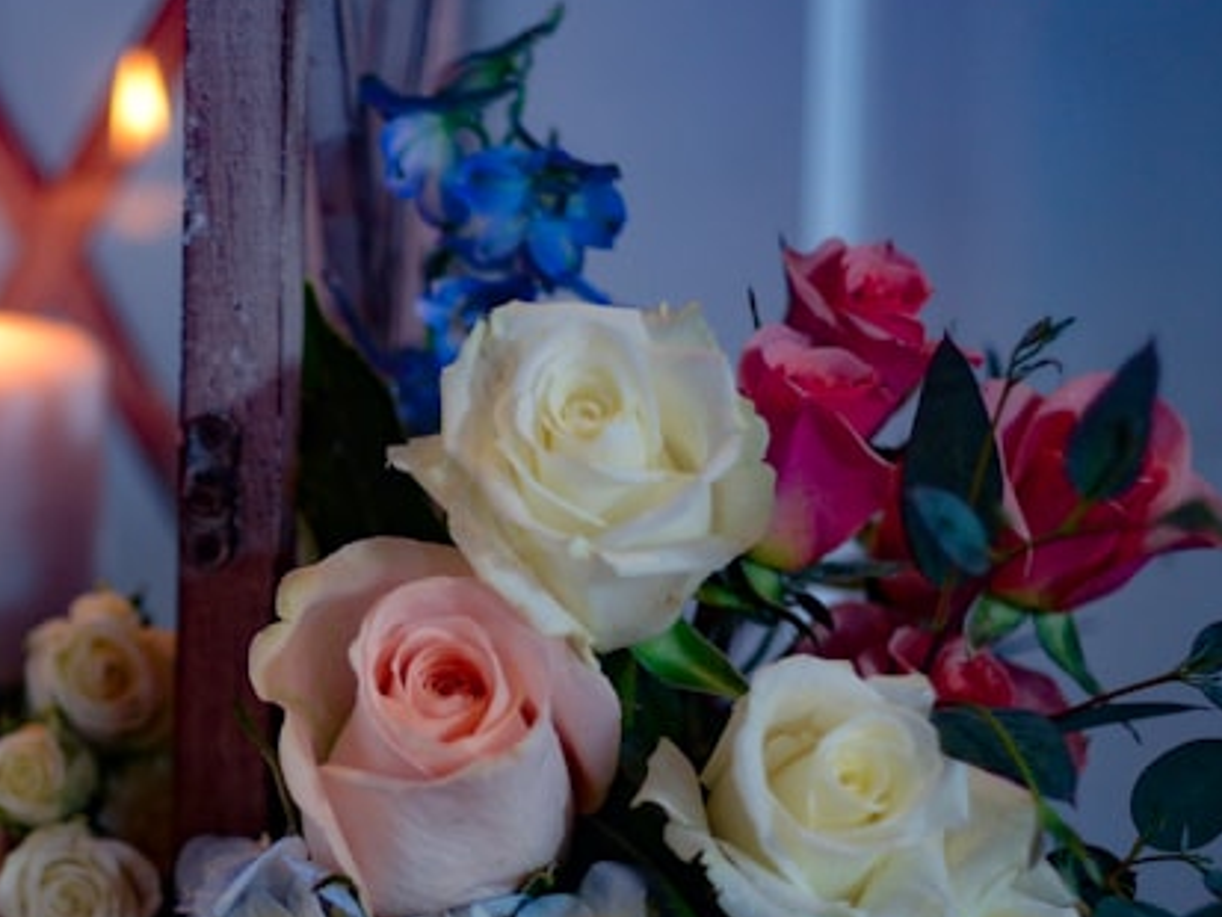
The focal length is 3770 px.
So how far away from us is the cream rose near <596, 465> in this picture? No need to be exact.
I'd estimate 609 mm.

If I'm looking through this camera, how far away is the red rose near <1093, 528>? No need to be exact.
Roughly 646 mm.

Which one is closer to the lens, the spot at pixel <1093, 113> or the pink rose near <430, 726>, in this image?
Pretty sure it's the pink rose near <430, 726>.

